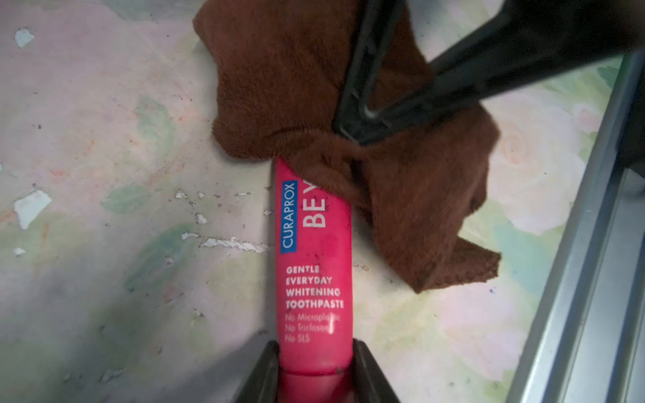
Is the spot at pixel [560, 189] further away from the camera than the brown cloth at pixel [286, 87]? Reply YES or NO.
YES
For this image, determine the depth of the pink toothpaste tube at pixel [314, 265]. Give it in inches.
3.3 in
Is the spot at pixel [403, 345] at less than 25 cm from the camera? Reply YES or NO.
YES
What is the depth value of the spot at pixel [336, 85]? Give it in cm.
8.9 cm
